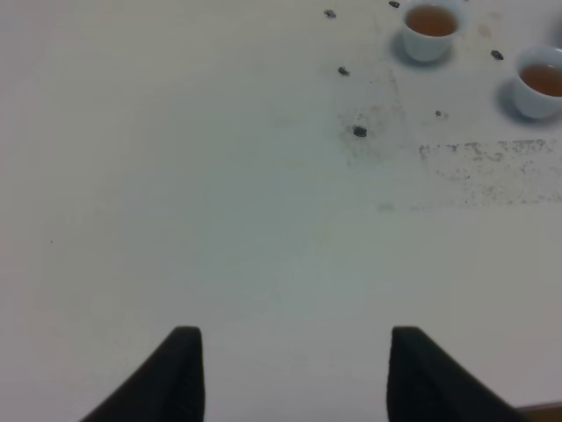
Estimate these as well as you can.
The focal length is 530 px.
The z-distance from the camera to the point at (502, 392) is thirty-two centimetres.
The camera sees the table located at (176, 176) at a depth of forty centimetres.
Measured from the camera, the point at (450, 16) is forty-six centimetres away.
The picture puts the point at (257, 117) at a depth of forty-four centimetres.
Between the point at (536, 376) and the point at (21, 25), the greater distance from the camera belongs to the point at (21, 25).
